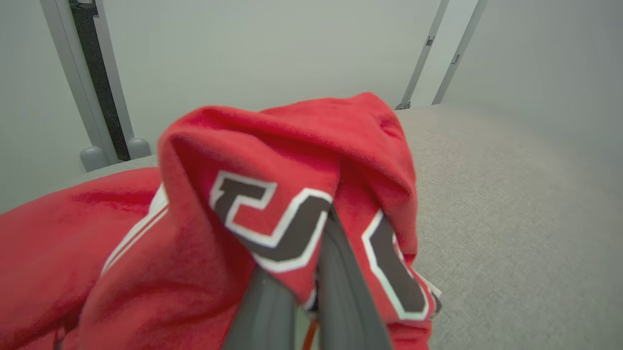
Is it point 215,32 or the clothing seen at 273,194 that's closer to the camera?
clothing seen at 273,194
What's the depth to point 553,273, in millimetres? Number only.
203
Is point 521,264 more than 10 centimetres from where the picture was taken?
Yep
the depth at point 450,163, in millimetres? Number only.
331
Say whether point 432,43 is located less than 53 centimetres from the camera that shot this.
Nope
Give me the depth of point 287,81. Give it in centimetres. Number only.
63.6
